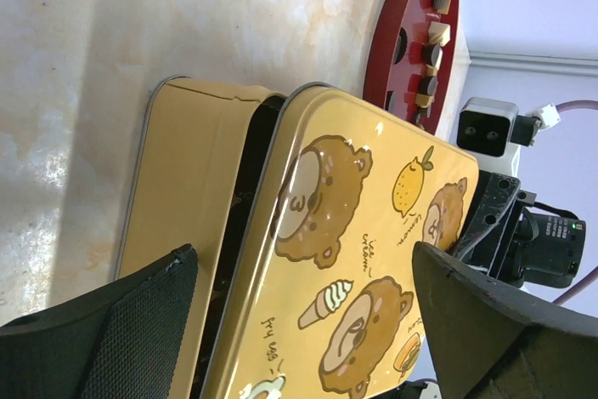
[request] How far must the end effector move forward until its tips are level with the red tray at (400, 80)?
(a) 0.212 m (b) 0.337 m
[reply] (b) 0.337 m
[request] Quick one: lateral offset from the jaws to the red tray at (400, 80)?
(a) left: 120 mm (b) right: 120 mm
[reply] (b) right: 120 mm
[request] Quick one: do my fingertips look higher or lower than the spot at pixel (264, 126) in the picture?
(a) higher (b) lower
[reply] (b) lower
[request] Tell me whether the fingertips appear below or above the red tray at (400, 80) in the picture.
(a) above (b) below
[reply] (b) below
